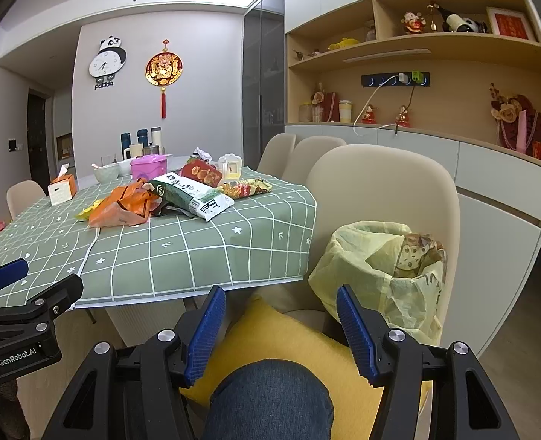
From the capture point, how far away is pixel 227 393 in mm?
213

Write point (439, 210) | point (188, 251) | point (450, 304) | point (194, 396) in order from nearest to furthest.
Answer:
point (188, 251) → point (194, 396) → point (439, 210) → point (450, 304)

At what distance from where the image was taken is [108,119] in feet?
5.473

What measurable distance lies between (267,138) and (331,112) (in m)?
0.630

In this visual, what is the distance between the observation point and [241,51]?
6.594 feet

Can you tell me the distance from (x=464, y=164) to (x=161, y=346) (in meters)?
0.975

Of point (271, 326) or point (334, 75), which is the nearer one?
point (271, 326)

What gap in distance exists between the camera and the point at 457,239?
0.366 m

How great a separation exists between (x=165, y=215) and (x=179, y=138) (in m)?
2.027

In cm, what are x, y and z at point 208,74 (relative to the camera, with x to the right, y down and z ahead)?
(-64.4, -148.3, 197.8)

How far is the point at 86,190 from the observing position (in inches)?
26.10

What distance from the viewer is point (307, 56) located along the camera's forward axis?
57.28 inches

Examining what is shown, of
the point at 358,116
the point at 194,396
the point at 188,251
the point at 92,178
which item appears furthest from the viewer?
the point at 358,116

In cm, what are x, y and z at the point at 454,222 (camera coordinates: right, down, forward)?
(37.7, 0.0, 36.9)

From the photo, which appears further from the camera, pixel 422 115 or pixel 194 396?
pixel 422 115

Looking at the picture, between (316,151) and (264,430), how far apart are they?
112.1cm

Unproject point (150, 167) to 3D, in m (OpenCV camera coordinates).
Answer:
(-0.279, -0.123, 0.477)

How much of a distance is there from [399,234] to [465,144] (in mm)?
562

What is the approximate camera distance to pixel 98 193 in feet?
1.940

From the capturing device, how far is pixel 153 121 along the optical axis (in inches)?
75.07

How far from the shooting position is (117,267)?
229 mm

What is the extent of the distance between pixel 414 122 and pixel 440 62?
0.403 m

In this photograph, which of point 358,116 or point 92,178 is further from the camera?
point 358,116
